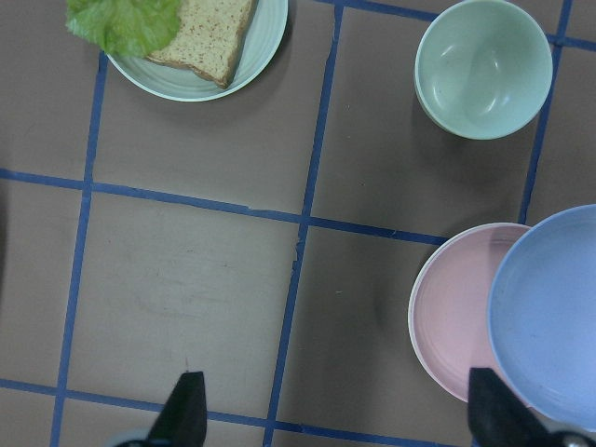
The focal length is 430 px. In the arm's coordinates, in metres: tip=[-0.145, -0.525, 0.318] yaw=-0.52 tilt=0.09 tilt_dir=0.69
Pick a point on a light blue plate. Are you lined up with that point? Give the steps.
Light blue plate: at (543, 292)
Spot straight below the gripper: (305, 267)
Gap right in the image ≈ 0.254 m
Gap up in the image ≈ -0.030 m
Image right, in the arm's axes = (cos(yaw), sin(yaw)) = (cos(-0.52), sin(-0.52)) = (0.868, -0.497)
Image up, in the arm's axes = (-sin(yaw), cos(yaw)) = (0.497, 0.868)
Move = gap right * image right + gap up * image up = 0.254 * (0.868, -0.497) + (-0.030) * (0.497, 0.868) = (0.206, -0.152) m
Target = tip + move = (-0.145, -0.525) + (0.206, -0.152) = (0.061, -0.677) m
Distance to move = sqrt(0.206^2 + (-0.152)^2) = 0.256 m
Lined up (within 0.02 m)? 0.256 >= 0.02, so no
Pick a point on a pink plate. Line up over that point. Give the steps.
Pink plate: at (452, 286)
Spot straight below the gripper: (305, 267)
Gap right in the image ≈ 0.163 m
Gap up in the image ≈ -0.024 m
Image right, in the arm's axes = (cos(yaw), sin(yaw)) = (cos(-0.52), sin(-0.52)) = (0.868, -0.497)
Image up, in the arm's axes = (-sin(yaw), cos(yaw)) = (0.497, 0.868)
Move = gap right * image right + gap up * image up = 0.163 * (0.868, -0.497) + (-0.024) * (0.497, 0.868) = (0.130, -0.102) m
Target = tip + move = (-0.145, -0.525) + (0.130, -0.102) = (-0.015, -0.627) m
Distance to move = sqrt(0.130^2 + (-0.102)^2) = 0.165 m
Lined up to begin with (within 0.02 m)? 0.165 >= 0.02, so no
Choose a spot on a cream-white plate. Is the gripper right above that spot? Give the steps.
Cream-white plate: at (177, 84)
Spot straight below the gripper: (305, 267)
Gap right in the image ≈ -0.132 m
Gap up in the image ≈ 0.203 m
Image right, in the arm's axes = (cos(yaw), sin(yaw)) = (cos(-0.52), sin(-0.52)) = (0.868, -0.497)
Image up, in the arm's axes = (-sin(yaw), cos(yaw)) = (0.497, 0.868)
Move = gap right * image right + gap up * image up = -0.132 * (0.868, -0.497) + 0.203 * (0.497, 0.868) = (-0.014, 0.242) m
Target = tip + move = (-0.145, -0.525) + (-0.014, 0.242) = (-0.159, -0.283) m
Distance to move = sqrt((-0.014)^2 + 0.242^2) = 0.242 m
Lined up (within 0.02 m)? 0.242 >= 0.02, so no
